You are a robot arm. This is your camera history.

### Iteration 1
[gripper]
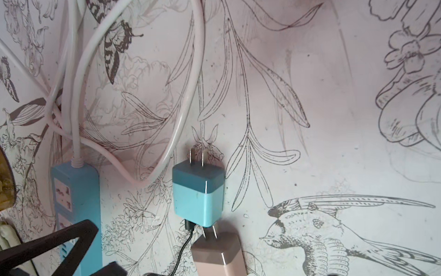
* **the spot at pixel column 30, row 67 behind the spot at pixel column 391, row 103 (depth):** 21.4 centimetres

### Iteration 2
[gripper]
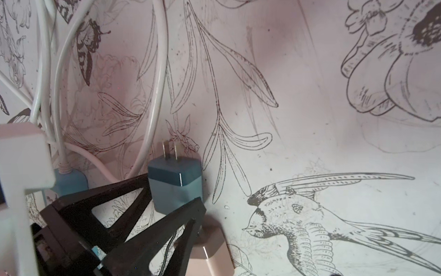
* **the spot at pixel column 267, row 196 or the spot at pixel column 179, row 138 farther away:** the spot at pixel column 179, row 138
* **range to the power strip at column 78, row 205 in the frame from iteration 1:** 30.3 centimetres

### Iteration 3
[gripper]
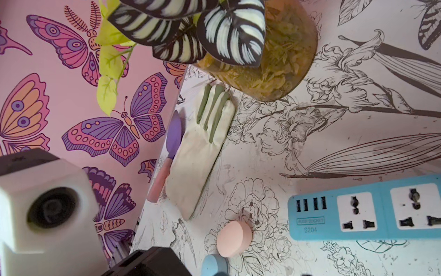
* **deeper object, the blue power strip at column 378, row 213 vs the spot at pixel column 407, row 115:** the spot at pixel column 407, row 115
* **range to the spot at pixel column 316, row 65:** 33.6 centimetres
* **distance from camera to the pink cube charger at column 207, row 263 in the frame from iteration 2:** 19.0 centimetres
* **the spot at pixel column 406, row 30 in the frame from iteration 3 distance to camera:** 25.7 centimetres

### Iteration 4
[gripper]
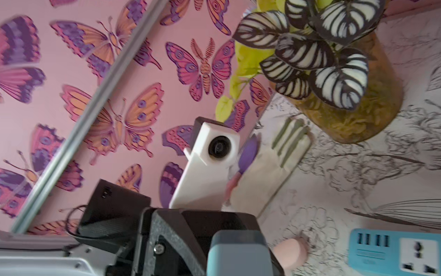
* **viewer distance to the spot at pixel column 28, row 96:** 61.4 centimetres
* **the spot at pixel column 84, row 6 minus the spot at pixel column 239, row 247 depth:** 52.5 centimetres

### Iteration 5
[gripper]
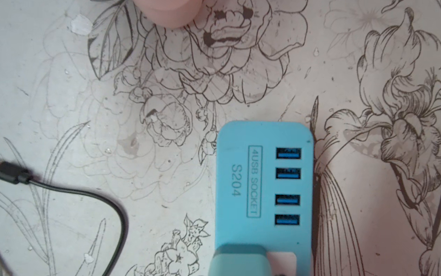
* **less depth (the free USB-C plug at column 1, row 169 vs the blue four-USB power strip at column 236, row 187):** the blue four-USB power strip
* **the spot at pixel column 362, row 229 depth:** 14.3 centimetres
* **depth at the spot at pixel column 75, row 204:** 14.7 centimetres
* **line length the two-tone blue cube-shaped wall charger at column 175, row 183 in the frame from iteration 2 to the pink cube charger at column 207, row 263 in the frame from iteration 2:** 6.8 centimetres

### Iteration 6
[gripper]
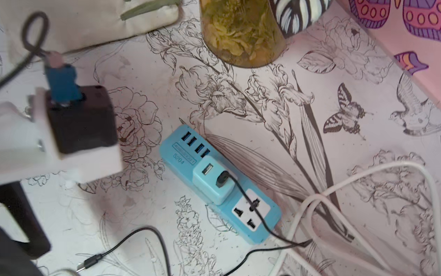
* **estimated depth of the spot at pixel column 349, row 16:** 44.1 centimetres
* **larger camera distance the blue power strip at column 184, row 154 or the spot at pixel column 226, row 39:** the spot at pixel column 226, row 39
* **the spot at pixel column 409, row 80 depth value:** 39.4 centimetres
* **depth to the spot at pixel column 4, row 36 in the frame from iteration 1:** 36.8 centimetres
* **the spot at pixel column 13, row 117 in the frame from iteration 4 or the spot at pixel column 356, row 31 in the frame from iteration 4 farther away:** the spot at pixel column 13, row 117 in the frame from iteration 4
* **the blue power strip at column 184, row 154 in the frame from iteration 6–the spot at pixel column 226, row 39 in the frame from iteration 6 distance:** 16.9 centimetres
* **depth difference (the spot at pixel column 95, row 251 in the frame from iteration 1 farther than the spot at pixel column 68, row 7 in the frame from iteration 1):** 6.9 centimetres
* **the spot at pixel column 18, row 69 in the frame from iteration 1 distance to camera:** 36.7 centimetres
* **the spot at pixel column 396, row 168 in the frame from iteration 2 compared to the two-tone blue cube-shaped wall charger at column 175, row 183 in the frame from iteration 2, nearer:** the spot at pixel column 396, row 168 in the frame from iteration 2
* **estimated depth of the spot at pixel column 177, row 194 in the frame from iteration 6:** 29.3 centimetres
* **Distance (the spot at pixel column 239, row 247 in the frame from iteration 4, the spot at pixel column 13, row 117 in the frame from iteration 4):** 72.3 centimetres
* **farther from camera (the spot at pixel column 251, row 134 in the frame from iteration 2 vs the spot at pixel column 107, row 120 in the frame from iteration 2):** the spot at pixel column 107, row 120 in the frame from iteration 2
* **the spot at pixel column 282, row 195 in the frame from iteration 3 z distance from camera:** 31.9 centimetres
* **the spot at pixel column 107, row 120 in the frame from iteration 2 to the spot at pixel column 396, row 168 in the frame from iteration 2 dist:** 26.0 centimetres
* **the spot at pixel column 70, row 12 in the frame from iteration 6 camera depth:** 37.7 centimetres
